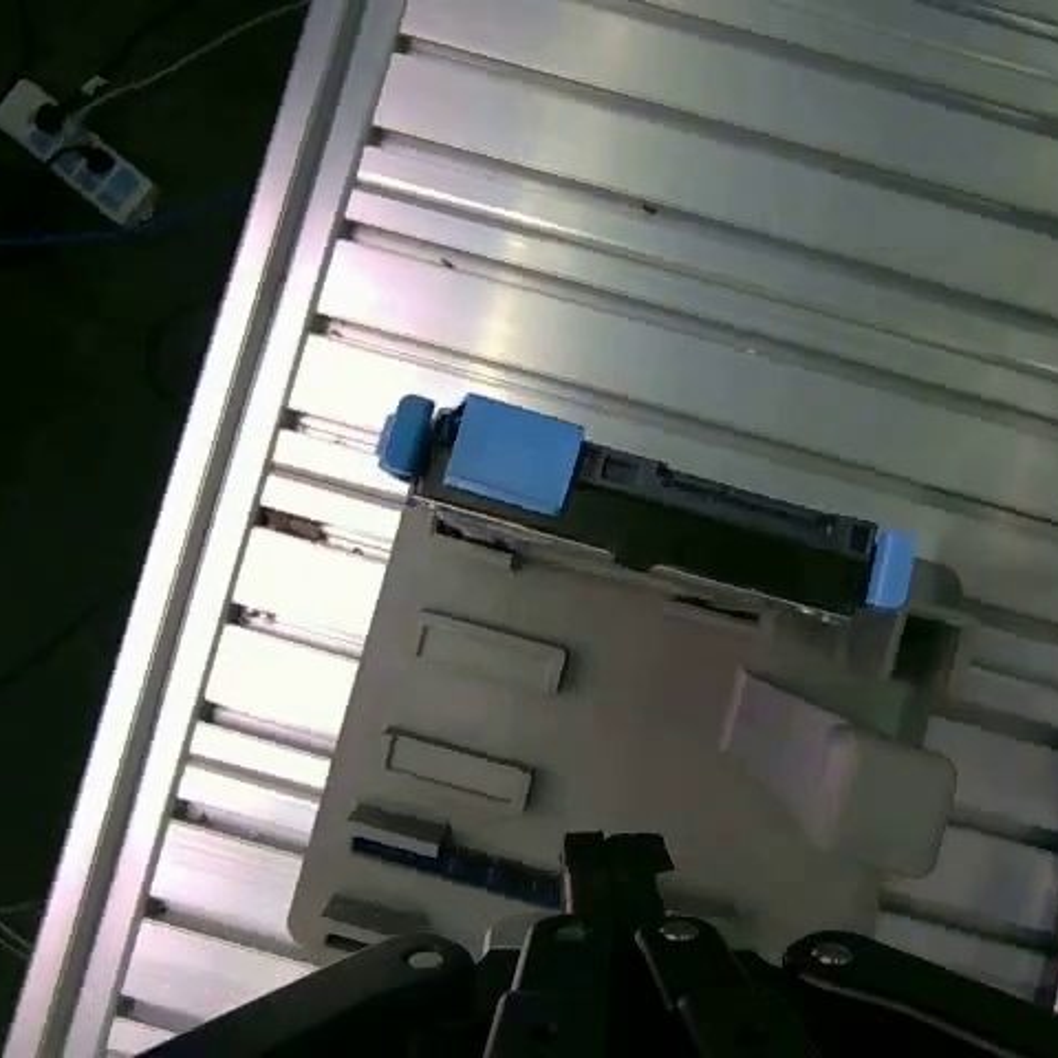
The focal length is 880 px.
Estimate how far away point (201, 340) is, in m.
1.184
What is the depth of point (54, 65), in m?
1.190
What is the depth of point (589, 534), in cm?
19.1
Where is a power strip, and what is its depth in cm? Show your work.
Position in the image: (120, 192)
Edge pixels: (5, 95), (149, 214)
Apparent size = sqrt((149 - 5)**2 + (214 - 95)**2) = 187 px
Physical size ~ 23.9 cm
Depth = focal length * physical size / apparent size = 880 * 23.9 / 187 = 112.5 cm
